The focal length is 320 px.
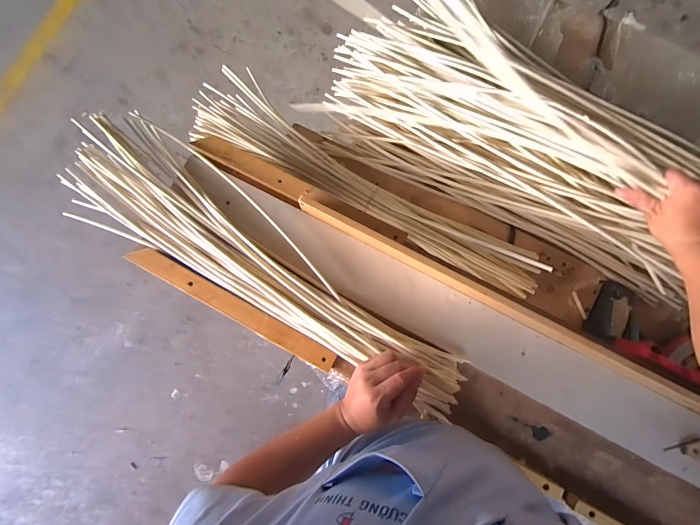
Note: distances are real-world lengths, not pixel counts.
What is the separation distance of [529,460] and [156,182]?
2.524 feet

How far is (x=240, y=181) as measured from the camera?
560mm

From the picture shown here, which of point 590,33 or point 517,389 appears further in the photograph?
point 590,33

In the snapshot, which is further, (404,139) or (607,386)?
(404,139)

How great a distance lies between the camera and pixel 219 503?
324 millimetres

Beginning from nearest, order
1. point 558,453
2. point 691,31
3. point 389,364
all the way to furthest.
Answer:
point 389,364
point 558,453
point 691,31

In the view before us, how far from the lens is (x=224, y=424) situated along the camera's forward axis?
1.345 m

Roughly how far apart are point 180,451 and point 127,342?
1.717ft

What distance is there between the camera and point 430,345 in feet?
1.713

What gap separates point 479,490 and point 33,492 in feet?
6.114

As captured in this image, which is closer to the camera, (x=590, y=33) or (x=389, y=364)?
(x=389, y=364)

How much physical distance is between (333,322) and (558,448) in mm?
404

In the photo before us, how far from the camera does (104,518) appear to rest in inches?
49.93

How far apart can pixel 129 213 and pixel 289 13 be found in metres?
1.610

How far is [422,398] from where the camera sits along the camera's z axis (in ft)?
1.605

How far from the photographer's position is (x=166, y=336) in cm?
141.2

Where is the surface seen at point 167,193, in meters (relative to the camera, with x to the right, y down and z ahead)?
(-0.320, -0.120, 0.557)

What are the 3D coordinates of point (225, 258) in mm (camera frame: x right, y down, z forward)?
(-213, -7, 542)

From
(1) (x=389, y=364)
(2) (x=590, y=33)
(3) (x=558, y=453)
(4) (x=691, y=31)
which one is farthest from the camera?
(4) (x=691, y=31)

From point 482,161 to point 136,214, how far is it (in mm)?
651

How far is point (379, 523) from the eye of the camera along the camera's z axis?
244mm

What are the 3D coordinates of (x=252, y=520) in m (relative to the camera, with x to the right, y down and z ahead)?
(-0.084, 0.223, 0.271)

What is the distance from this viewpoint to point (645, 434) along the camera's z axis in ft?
1.637
